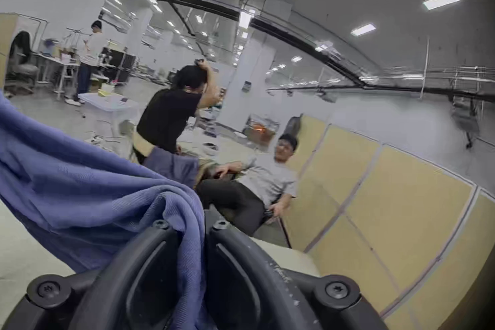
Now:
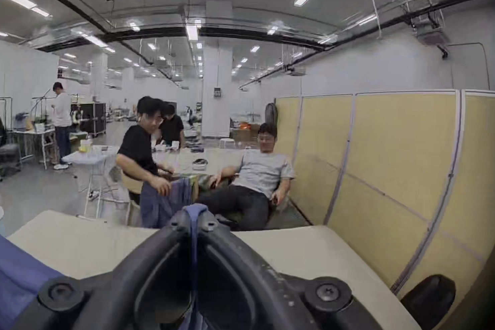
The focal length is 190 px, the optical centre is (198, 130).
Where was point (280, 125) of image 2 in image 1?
[299, 141]
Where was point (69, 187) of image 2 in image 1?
[74, 124]
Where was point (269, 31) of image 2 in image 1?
[318, 47]
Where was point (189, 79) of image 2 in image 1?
[222, 63]
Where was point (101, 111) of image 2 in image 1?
[129, 63]
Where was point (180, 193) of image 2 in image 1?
[185, 171]
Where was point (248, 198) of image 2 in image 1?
[246, 200]
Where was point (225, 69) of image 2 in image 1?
[262, 67]
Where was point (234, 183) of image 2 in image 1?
[238, 180]
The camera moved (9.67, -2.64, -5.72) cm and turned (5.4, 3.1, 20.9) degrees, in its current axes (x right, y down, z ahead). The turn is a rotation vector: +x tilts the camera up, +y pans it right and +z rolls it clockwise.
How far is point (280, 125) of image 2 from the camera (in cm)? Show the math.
Match in image 1: (299, 141)
Lens distortion: too large to triangulate
Depth: about 287.0 cm
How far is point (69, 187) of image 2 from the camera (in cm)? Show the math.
Match in image 1: (74, 124)
Lens distortion: too large to triangulate
Depth: about 238.9 cm
